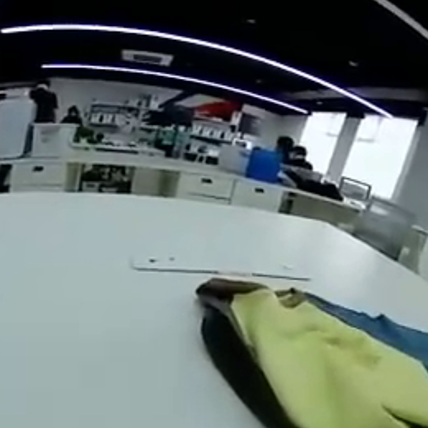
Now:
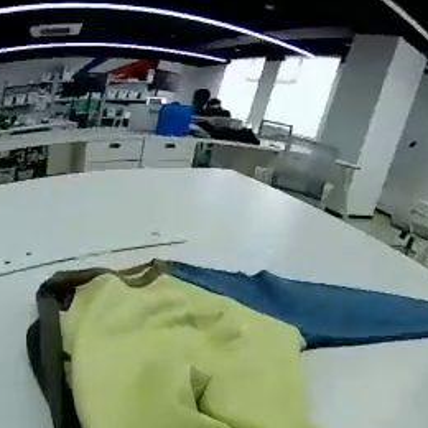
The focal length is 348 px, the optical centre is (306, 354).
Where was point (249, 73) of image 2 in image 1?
[329, 127]
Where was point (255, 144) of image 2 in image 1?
[338, 200]
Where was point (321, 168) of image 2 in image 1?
[398, 232]
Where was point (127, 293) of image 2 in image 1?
[284, 310]
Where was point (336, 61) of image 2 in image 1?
[413, 124]
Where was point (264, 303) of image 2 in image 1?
[389, 339]
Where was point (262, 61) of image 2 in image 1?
[342, 117]
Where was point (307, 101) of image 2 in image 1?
[384, 162]
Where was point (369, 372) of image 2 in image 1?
out of view
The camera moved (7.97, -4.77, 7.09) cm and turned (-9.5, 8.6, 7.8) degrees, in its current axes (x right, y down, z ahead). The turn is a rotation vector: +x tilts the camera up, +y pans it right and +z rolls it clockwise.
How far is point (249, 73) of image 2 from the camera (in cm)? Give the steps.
Same point in image 1: (329, 127)
Lens distortion: too large to triangulate
Depth by eye ≈ 489.0 cm
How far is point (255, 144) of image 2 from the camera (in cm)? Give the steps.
Same point in image 1: (338, 200)
Lens distortion: too large to triangulate
Depth by eye ≈ 240.4 cm
